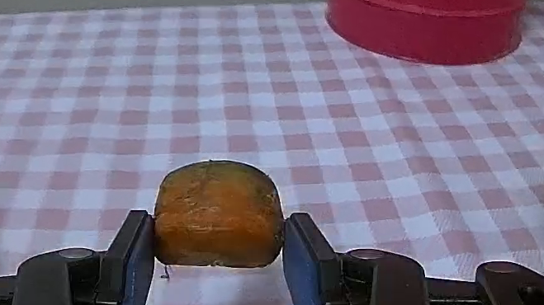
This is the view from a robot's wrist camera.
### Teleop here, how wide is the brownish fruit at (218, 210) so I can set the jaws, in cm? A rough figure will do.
3cm

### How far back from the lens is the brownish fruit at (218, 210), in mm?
141mm

